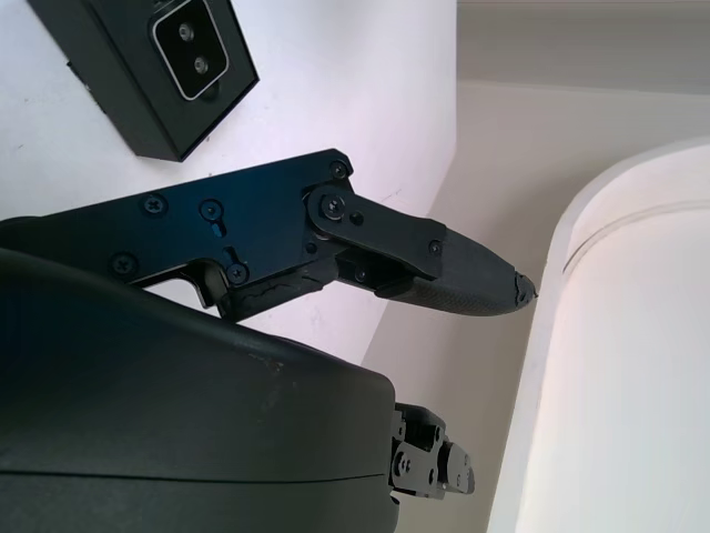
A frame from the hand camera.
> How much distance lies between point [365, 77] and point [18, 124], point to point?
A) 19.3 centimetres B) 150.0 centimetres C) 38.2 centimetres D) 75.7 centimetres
C)
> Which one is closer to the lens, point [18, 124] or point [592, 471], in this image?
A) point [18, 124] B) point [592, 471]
A)
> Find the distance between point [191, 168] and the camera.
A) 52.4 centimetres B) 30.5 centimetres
B)
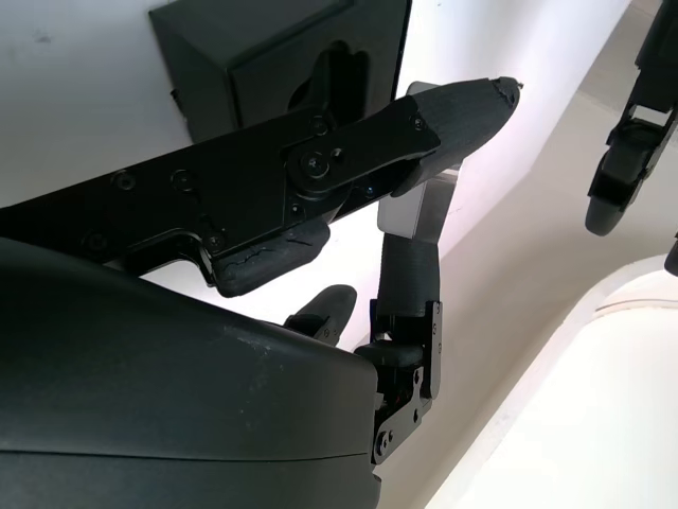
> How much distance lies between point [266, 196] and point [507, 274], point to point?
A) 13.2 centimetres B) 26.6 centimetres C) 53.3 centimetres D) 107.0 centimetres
D)
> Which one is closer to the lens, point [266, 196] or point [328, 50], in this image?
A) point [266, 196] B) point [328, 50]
A)
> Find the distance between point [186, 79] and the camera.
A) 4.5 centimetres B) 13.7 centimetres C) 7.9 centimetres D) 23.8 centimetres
B)
